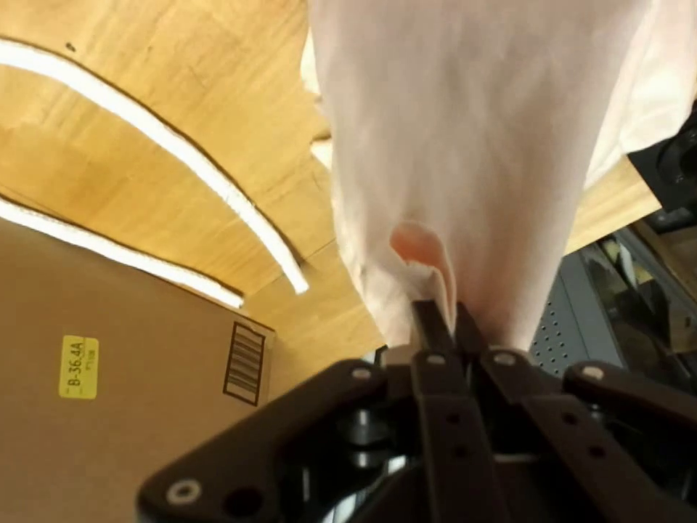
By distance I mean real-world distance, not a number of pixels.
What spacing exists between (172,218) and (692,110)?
0.377 metres

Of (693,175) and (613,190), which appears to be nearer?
(693,175)

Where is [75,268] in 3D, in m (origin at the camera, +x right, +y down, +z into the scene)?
(-0.221, 0.006, 0.429)

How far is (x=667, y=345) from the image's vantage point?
5.801ft

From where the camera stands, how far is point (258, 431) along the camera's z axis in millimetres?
100

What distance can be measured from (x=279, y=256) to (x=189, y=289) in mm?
116

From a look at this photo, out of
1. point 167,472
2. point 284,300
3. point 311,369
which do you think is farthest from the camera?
point 311,369

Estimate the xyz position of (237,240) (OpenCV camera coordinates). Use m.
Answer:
(-0.093, -0.017, 0.448)

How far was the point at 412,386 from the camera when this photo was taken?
11.8cm

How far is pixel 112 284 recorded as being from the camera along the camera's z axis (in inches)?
17.54

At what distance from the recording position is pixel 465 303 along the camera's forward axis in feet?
0.532

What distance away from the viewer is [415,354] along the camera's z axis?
0.129 metres

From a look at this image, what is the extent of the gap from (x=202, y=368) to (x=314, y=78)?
0.270 meters

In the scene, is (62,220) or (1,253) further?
(62,220)

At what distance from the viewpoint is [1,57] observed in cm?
32.0

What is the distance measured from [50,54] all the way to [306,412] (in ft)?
1.044

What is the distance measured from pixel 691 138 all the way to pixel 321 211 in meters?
0.261

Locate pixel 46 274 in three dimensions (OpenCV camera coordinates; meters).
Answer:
(-0.234, 0.010, 0.410)

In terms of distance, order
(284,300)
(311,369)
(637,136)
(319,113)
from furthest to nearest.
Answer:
(311,369)
(284,300)
(319,113)
(637,136)

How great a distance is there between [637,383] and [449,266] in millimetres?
61

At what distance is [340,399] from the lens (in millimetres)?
110

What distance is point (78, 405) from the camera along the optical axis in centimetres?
37.7

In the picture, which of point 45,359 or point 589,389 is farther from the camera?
point 45,359
